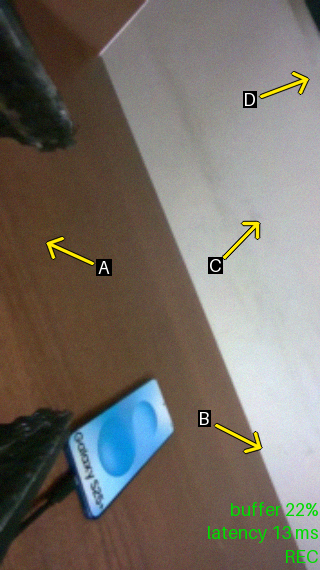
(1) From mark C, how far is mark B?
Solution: about 463 mm
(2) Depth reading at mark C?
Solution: about 562 mm
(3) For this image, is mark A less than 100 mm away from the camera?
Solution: no
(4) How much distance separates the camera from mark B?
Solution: about 604 mm
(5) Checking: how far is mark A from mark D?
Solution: about 529 mm
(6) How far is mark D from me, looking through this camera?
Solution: about 505 mm
